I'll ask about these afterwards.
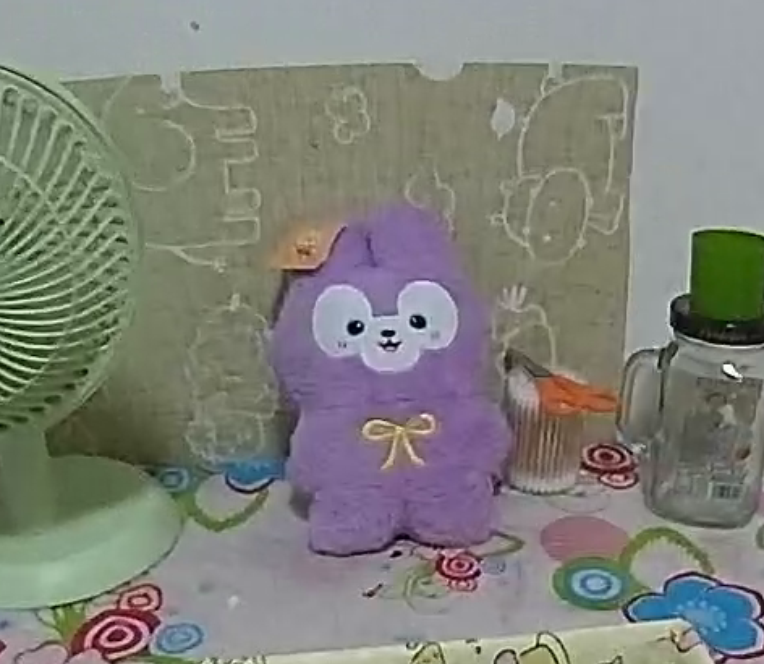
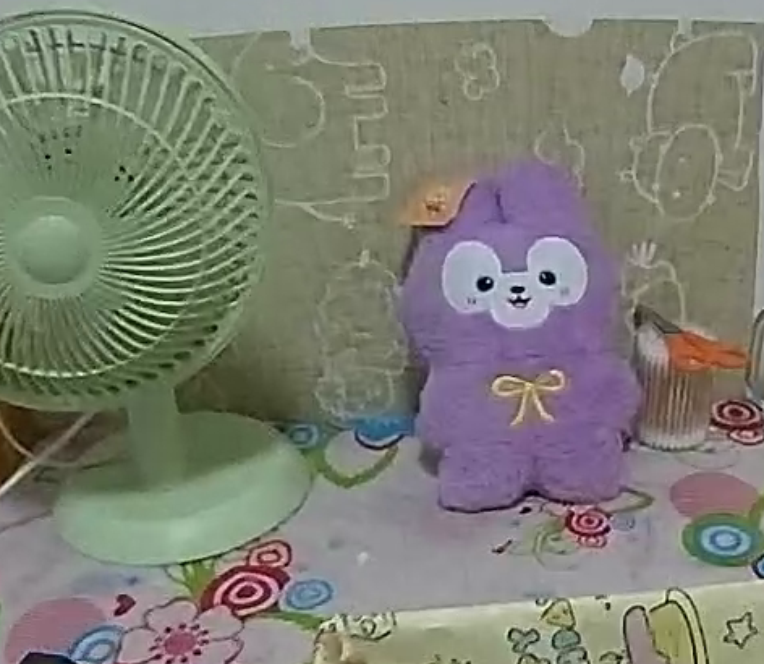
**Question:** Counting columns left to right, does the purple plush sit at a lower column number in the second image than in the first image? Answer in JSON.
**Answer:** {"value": "no"}

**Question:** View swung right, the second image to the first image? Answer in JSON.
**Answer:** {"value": "yes"}

